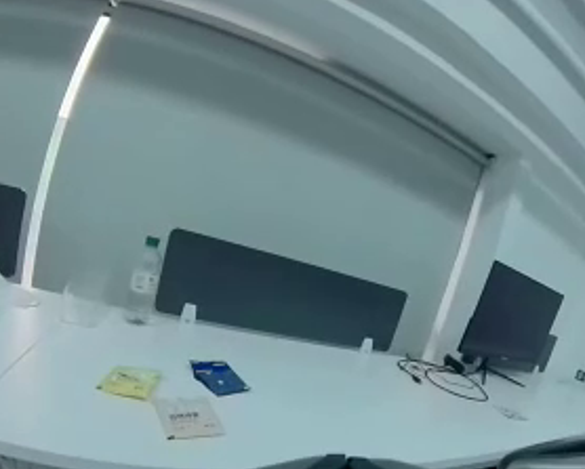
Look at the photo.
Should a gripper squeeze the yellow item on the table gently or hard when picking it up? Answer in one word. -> Gently
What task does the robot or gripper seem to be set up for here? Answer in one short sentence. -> It seems to be set up to pick up or sort the small packets on the white table.
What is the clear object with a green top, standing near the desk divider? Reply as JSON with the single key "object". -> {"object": "bottle"}
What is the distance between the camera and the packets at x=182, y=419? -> Roughly 41.7 cm
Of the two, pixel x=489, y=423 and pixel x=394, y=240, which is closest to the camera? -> Pixel x=489, y=423
